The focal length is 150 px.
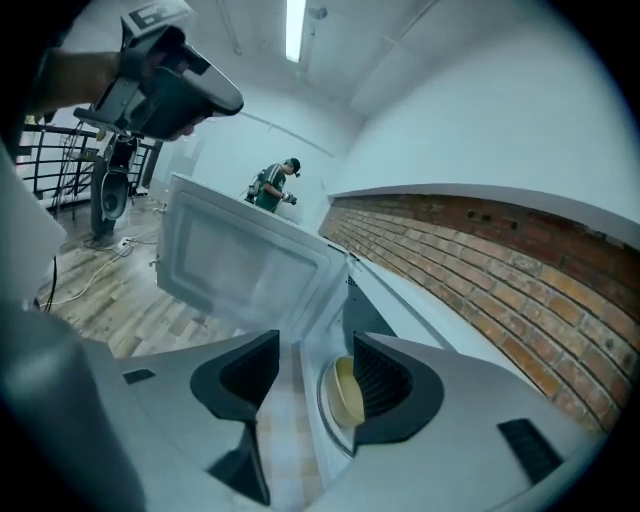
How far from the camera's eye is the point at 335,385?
0.202 meters

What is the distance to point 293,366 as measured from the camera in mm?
271

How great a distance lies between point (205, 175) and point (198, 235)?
297.1 cm

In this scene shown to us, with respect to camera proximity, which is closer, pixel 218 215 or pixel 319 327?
pixel 218 215

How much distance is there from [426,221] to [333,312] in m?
0.741

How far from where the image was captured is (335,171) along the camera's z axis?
247.5 cm

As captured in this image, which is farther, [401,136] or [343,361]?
[401,136]

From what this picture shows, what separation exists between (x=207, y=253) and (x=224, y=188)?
9.148ft

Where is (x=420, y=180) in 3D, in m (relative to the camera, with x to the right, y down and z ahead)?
(0.520, -0.385, 0.632)

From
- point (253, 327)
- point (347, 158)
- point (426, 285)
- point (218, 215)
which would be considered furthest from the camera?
point (347, 158)

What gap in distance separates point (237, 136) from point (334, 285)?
309.3cm

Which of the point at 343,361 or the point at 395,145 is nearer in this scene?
the point at 343,361

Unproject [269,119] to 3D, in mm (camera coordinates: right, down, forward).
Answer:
(-833, -2357, 2000)

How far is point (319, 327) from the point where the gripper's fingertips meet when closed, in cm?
22.3

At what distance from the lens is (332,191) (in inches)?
89.19

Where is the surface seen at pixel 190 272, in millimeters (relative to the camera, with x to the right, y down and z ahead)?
(-248, 31, 242)

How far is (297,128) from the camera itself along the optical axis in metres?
2.129

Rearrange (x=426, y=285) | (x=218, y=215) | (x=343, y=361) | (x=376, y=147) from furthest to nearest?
1. (x=376, y=147)
2. (x=426, y=285)
3. (x=343, y=361)
4. (x=218, y=215)

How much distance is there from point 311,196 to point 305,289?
100.69 inches

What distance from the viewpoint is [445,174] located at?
0.494 meters

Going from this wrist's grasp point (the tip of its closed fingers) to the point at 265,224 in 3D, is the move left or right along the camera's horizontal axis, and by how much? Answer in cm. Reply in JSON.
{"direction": "left", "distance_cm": 7.4}

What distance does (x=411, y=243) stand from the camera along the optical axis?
0.741 meters

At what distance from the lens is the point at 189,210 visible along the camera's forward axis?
0.202 m

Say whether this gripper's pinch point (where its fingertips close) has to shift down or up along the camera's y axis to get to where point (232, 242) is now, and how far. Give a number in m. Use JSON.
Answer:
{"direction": "up", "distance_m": 0.076}

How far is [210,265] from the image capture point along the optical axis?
0.790ft

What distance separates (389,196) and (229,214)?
119.8cm

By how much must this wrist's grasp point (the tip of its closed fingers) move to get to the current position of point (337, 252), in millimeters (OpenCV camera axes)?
(39, -59, 139)
